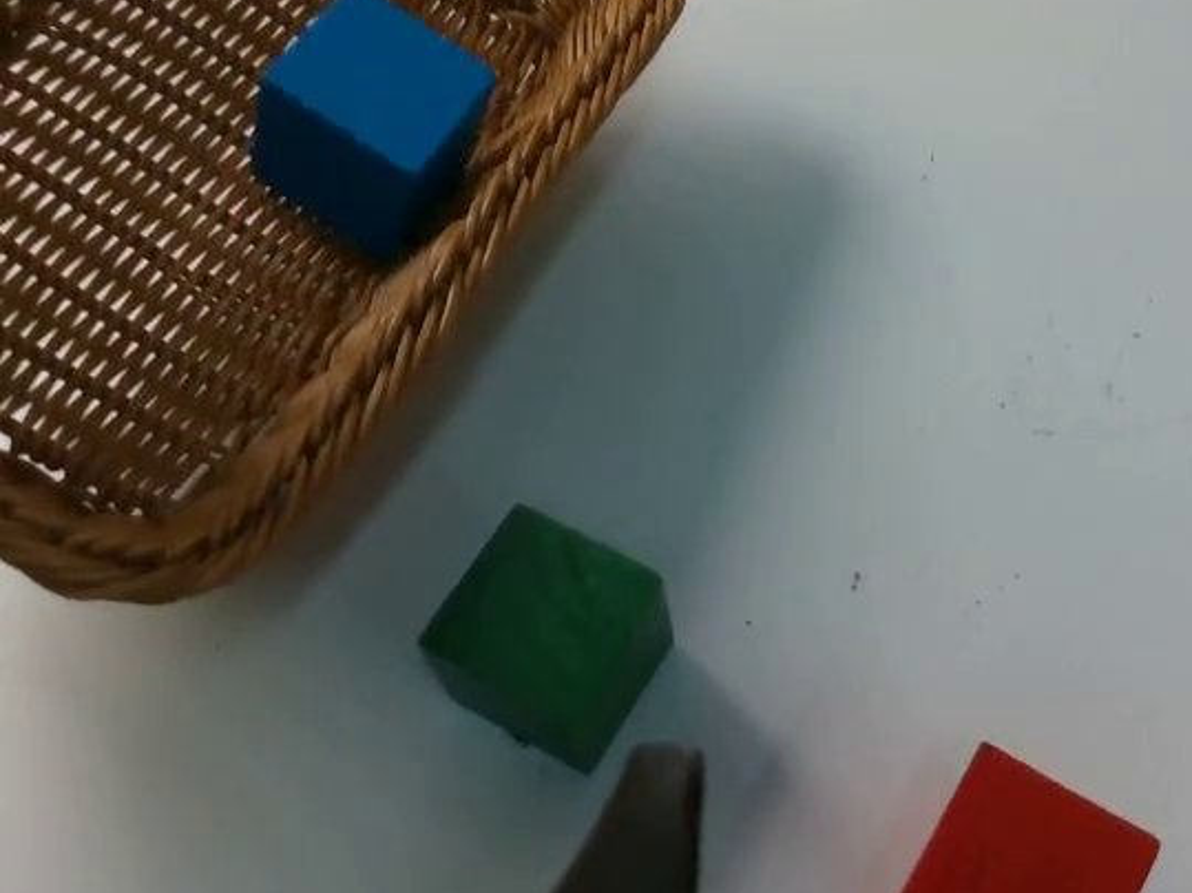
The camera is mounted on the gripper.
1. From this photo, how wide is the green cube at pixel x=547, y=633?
64 mm.
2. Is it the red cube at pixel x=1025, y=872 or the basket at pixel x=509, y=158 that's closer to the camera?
The red cube.
